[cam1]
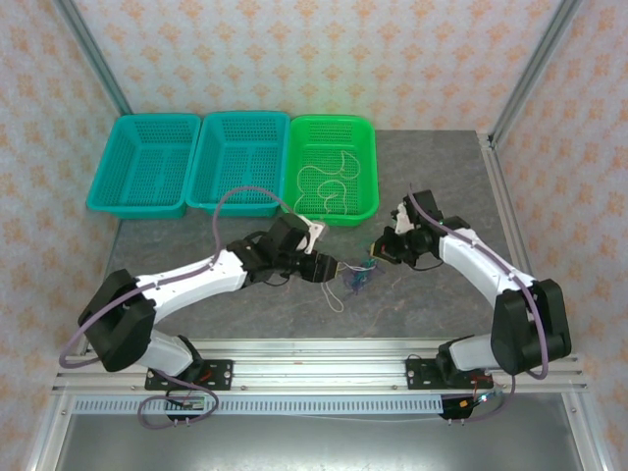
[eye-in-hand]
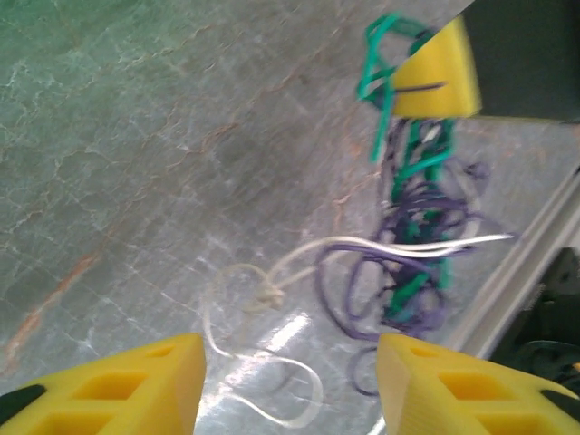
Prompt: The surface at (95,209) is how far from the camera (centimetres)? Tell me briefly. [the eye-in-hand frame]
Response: Estimated at 17.6 cm.

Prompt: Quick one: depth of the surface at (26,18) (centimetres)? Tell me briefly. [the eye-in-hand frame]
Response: Maybe 17.3 cm.

